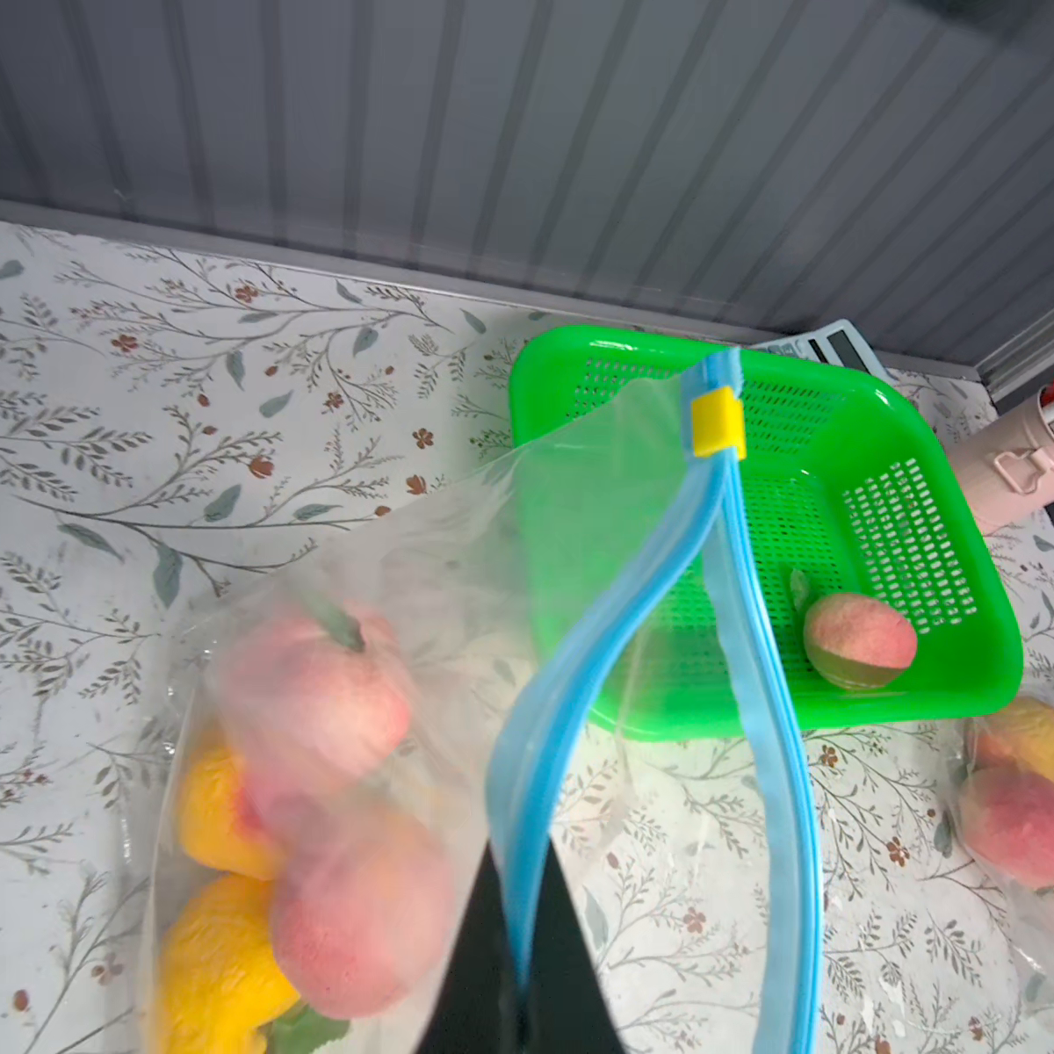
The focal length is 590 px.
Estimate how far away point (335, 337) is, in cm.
46.8
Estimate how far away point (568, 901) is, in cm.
7.7
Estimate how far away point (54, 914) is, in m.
0.281
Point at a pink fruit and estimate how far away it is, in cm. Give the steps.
Position in the image: (1021, 821)
Endpoints: (1000, 871), (1047, 780)
Span in the image = sqrt((1047 - 1000)^2 + (871 - 780)^2) = 102 px
Physical span: about 7.1 cm
Distance from the camera = focal length * physical span / span in the image = 590 * 7.1 / 102 = 41.1 cm
